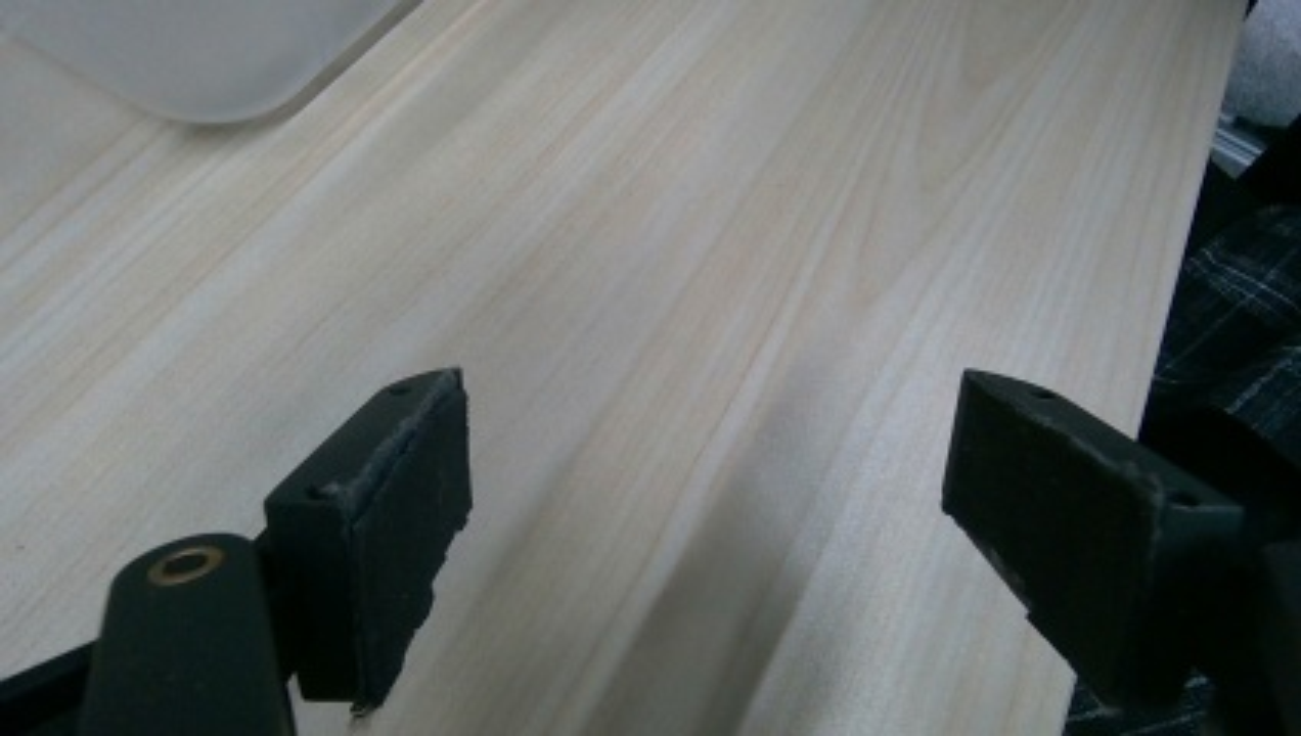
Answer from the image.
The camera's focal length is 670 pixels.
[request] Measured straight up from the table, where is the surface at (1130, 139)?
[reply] It's 0.0 in up.
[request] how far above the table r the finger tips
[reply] I'd estimate 1.0 in.
